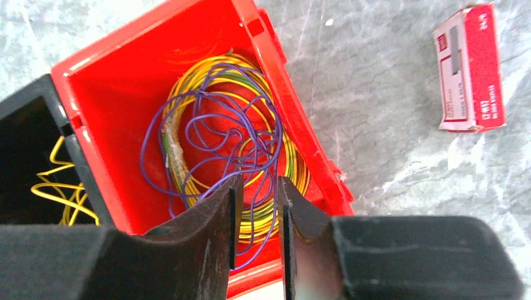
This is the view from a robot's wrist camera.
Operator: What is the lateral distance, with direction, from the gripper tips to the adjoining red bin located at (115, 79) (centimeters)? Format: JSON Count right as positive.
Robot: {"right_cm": -8.9}
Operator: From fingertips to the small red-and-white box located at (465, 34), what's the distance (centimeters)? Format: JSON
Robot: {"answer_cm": 14.2}
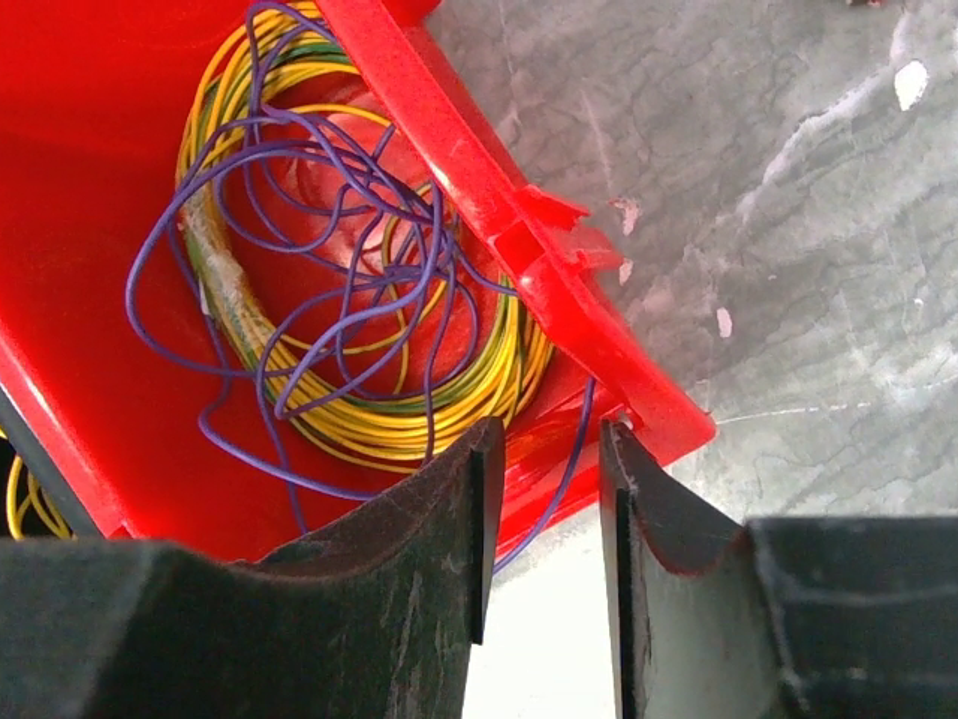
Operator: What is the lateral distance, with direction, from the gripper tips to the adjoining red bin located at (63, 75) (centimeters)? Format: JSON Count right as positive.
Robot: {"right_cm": -13.1}
